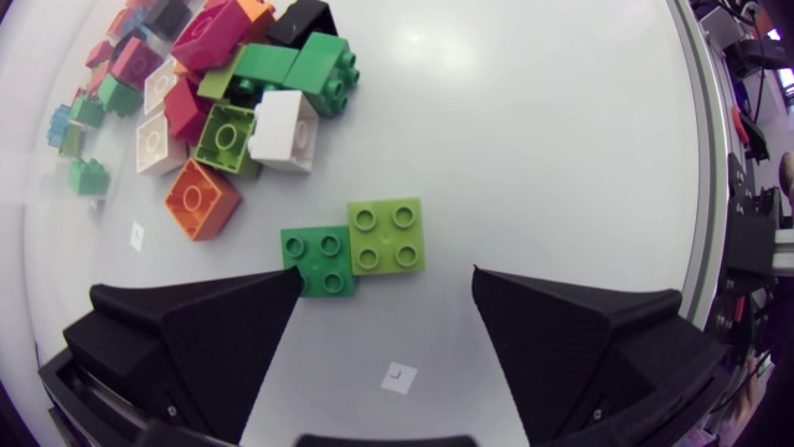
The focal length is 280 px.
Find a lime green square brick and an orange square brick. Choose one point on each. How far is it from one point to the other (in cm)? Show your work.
Lime green square brick: at (385, 221), depth ≈ 11.8 cm
Orange square brick: at (202, 199), depth ≈ 12.1 cm
Offset across the image ≈ 9.2 cm
Depth offset = 12.1 − 11.8 = 0.3 cm
Straight-line distance = √(offset across the image² + depth offset²) = √(9.2² + 0.3²) = 9.2 cm
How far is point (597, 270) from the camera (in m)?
0.130
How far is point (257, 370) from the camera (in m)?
0.067
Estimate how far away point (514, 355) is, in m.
0.071
